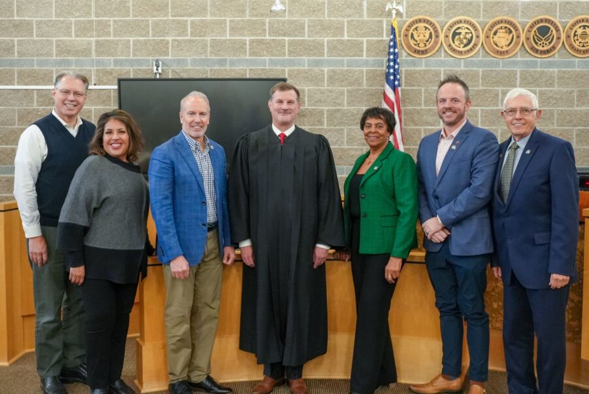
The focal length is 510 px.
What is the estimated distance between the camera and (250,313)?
9.66ft

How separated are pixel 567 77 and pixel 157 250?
15.7 ft

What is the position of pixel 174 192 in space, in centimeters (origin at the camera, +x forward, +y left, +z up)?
(276, 64, 2)

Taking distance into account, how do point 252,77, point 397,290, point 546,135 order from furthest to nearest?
point 252,77 → point 397,290 → point 546,135

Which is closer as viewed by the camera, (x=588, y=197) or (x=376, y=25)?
(x=588, y=197)

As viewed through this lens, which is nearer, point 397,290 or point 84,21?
point 397,290

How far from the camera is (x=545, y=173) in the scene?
8.00 ft

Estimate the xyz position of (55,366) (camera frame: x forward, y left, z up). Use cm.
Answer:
(297, 139, -98)

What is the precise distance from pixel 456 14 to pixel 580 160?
2.06 meters

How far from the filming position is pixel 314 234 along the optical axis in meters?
2.88

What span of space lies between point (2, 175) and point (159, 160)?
366cm

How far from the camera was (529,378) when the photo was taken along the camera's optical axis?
8.64 feet

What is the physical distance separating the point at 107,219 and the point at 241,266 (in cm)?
92

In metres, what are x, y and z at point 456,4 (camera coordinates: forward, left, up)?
(5.37, -1.70, 2.02)

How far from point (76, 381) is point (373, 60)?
13.4 ft

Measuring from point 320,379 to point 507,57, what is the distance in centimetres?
400

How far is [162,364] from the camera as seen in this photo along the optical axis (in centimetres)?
303

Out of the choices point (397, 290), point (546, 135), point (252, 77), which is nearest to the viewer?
point (546, 135)

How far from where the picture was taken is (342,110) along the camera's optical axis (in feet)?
18.0

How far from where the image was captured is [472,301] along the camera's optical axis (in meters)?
2.71

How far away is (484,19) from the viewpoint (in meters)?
5.39

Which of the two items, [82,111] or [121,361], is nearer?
[121,361]

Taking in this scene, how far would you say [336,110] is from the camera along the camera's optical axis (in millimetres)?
5492
